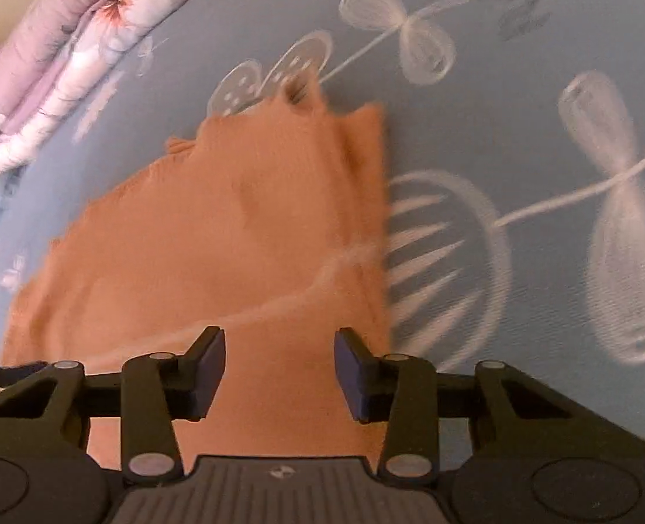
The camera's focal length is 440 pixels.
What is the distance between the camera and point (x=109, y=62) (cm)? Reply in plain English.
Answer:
From where the picture was taken, point (x=109, y=62) is about 65.6 centimeters away.
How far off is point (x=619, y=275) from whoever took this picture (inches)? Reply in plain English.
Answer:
From where the picture was taken, point (x=619, y=275) is about 5.5 inches away.
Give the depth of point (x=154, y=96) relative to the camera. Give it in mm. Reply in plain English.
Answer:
Point (x=154, y=96) has a depth from the camera of 471 millimeters.
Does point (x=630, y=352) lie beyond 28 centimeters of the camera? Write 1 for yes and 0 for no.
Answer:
0
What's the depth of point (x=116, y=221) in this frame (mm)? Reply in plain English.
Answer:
Measured from the camera, point (x=116, y=221) is 366 millimeters away.
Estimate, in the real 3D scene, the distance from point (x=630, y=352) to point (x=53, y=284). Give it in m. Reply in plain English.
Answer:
The straight-line distance between point (x=630, y=352) and point (x=53, y=284) is 0.496 meters.
